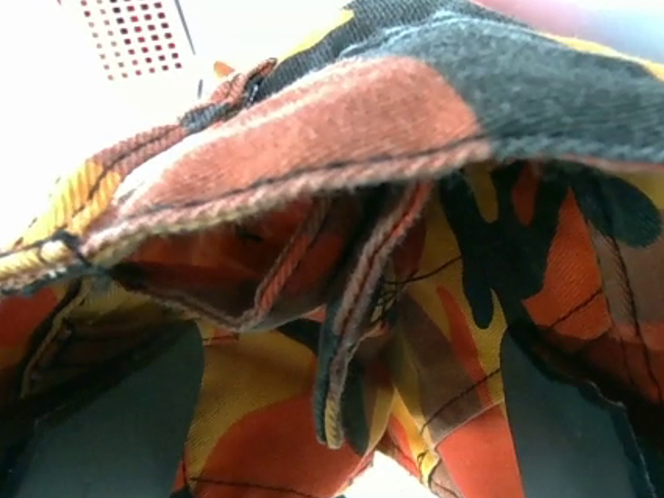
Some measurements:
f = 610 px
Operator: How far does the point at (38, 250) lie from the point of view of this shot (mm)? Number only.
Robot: 76
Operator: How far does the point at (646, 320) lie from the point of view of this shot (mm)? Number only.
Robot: 87
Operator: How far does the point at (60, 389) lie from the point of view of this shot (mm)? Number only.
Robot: 102
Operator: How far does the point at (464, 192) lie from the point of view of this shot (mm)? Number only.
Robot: 129
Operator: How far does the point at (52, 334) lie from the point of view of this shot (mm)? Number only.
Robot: 102
